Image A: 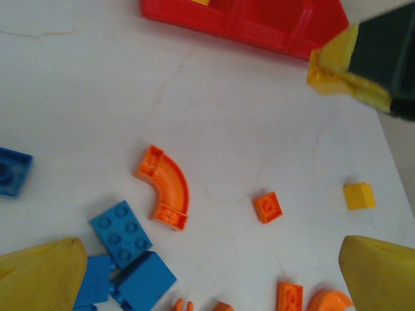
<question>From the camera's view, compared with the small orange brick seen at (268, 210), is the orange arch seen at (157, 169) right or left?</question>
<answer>left</answer>
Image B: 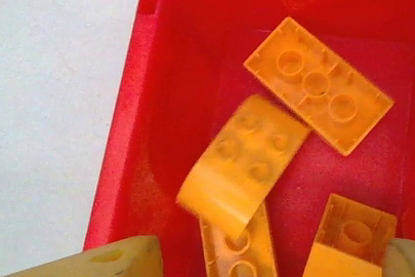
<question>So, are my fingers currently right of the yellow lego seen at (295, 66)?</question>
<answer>No.</answer>
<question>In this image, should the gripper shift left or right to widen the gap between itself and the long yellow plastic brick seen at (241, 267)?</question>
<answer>right</answer>
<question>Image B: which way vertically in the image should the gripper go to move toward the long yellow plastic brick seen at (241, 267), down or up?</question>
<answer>down</answer>
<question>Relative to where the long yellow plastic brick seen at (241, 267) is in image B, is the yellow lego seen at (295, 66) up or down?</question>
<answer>up</answer>
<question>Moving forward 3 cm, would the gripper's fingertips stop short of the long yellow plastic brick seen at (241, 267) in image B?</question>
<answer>Yes.</answer>
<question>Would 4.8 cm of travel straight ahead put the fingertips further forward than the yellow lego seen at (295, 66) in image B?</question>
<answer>No.</answer>
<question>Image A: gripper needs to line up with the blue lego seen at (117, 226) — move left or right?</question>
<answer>left</answer>
